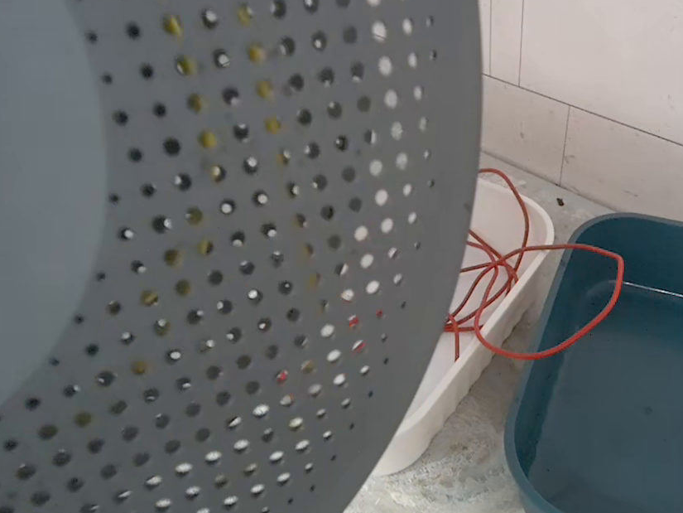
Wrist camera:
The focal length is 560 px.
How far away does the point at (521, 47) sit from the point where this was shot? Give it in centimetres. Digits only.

53.2

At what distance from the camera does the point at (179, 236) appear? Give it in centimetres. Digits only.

8.5

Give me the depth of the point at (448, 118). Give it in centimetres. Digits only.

9.1

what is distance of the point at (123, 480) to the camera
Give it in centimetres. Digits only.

9.2

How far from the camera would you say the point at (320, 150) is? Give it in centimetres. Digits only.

8.7

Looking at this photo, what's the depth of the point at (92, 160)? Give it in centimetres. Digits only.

8.1

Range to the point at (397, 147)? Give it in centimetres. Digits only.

9.0

